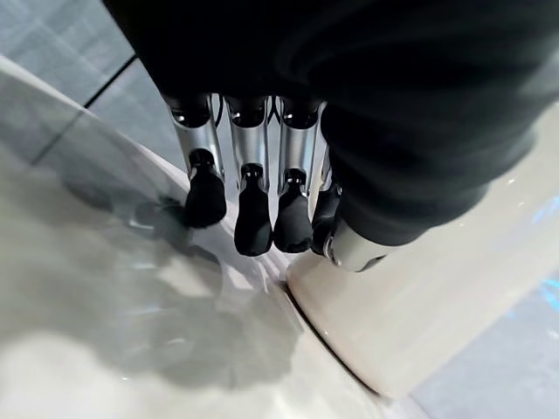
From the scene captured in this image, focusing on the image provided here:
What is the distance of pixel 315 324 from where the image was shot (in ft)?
0.49

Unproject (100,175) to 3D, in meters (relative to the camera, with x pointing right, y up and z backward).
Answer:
(-0.061, 0.017, -0.090)

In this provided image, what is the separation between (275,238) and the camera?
0.13 meters

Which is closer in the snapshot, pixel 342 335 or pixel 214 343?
pixel 214 343

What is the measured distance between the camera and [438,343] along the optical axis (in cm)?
14.8

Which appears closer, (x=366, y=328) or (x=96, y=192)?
(x=96, y=192)

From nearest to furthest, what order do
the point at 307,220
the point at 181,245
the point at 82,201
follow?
1. the point at 82,201
2. the point at 181,245
3. the point at 307,220

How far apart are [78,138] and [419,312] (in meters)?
0.17

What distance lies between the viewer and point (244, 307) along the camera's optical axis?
10.4cm

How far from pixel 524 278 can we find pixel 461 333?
0.04 metres

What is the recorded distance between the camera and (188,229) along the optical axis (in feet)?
0.39

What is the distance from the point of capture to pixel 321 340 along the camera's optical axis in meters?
0.15

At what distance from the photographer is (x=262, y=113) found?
11.8cm

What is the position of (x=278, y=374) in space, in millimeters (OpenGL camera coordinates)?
(-2, -47, -87)

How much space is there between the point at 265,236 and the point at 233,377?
2.68 inches

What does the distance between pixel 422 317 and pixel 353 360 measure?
0.142ft

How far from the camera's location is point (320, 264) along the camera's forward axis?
0.15m
